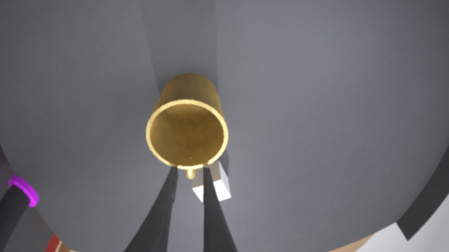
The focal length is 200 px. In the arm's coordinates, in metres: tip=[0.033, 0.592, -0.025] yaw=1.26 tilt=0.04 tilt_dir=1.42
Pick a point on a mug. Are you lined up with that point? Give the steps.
Mug: at (187, 124)
Where the gripper would land: (190, 168)
Error right in the image ~ -0.006 m
Error up in the image ~ 0.004 m
Image right, in the arm's axes = (cos(yaw), sin(yaw)) = (cos(1.26), sin(1.26)) = (0.306, 0.952)
Image up, in the arm's axes = (-sin(yaw), cos(yaw)) = (-0.952, 0.306)
Move = error right * image right + error up * image up = -0.006 * (0.306, 0.952) + 0.004 * (-0.952, 0.306) = (-0.006, -0.004) m
New position = tip + move = (0.033, 0.592) + (-0.006, -0.004) = (0.027, 0.588) m
Distance to move = sqrt((-0.006)**2 + (-0.004)**2) = 0.007 m
Lined up (within 0.02 m)? 0.007 < 0.02, so yes
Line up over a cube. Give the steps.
Cube: at (216, 179)
Where the gripper would land: (190, 168)
Error right in the image ~ 0.031 m
Error up in the image ~ -0.057 m
Image right, in the arm's axes = (cos(yaw), sin(yaw)) = (cos(1.26), sin(1.26)) = (0.306, 0.952)
Image up, in the arm's axes = (-sin(yaw), cos(yaw)) = (-0.952, 0.306)
Move = error right * image right + error up * image up = 0.031 * (0.306, 0.952) + (-0.057) * (-0.952, 0.306) = (0.064, 0.012) m
New position = tip + move = (0.033, 0.592) + (0.064, 0.012) = (0.097, 0.604) m
Distance to move = sqrt(0.064**2 + 0.012**2) = 0.065 m
Lined up to begin with (within 0.02 m)? 0.065 >= 0.02, so no
